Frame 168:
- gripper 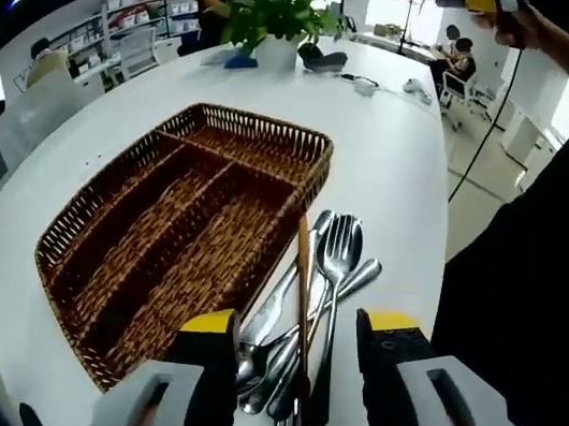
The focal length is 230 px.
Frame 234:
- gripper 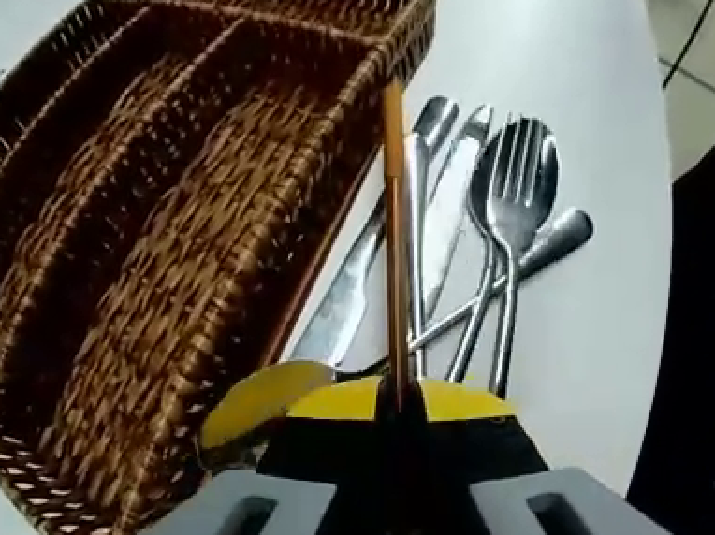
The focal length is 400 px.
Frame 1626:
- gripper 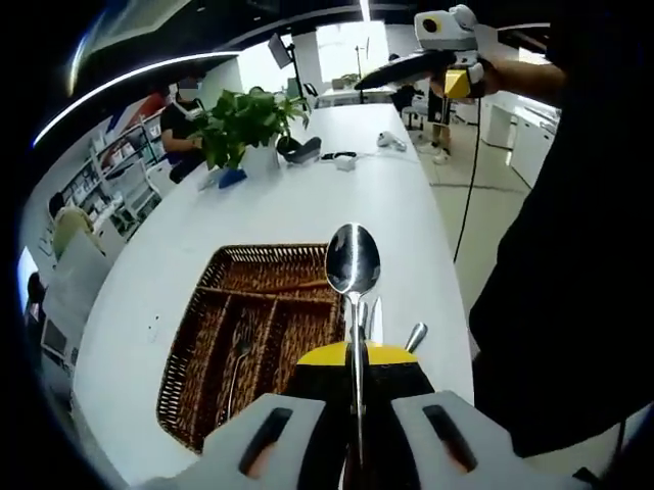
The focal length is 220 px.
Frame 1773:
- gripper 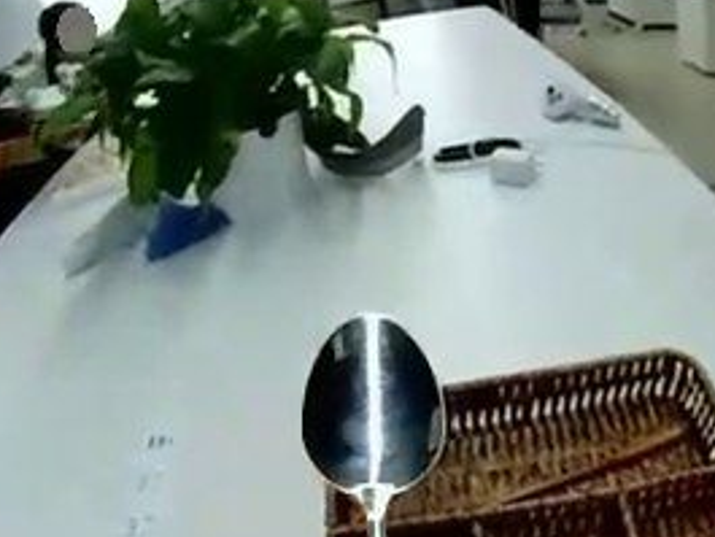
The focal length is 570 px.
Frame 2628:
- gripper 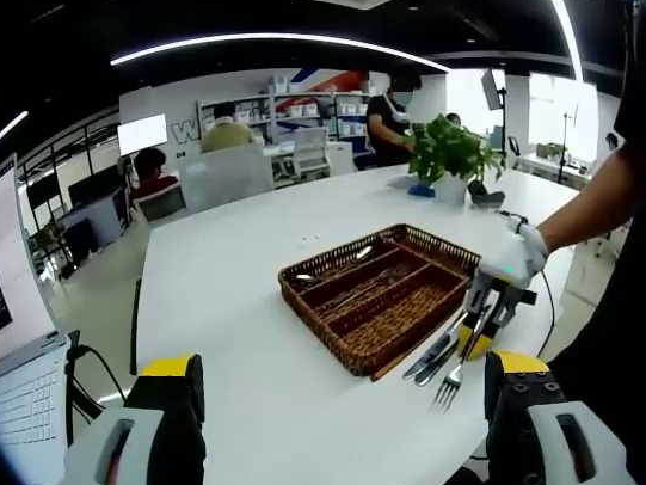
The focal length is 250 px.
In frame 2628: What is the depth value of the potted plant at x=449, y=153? The potted plant at x=449, y=153 is at a depth of 29.8 inches.
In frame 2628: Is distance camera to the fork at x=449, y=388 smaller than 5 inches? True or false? False.
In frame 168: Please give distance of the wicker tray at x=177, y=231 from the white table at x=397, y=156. The Euclidean distance from the wicker tray at x=177, y=231 to the white table at x=397, y=156 measures 13.6 inches.
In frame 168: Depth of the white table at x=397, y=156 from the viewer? Relative to the camera, the white table at x=397, y=156 sits at a depth of 13.5 inches.
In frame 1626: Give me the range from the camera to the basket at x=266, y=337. In camera coordinates, the basket at x=266, y=337 has a depth of 9.6 inches.
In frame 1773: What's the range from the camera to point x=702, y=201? The image puts point x=702, y=201 at a depth of 22.7 inches.
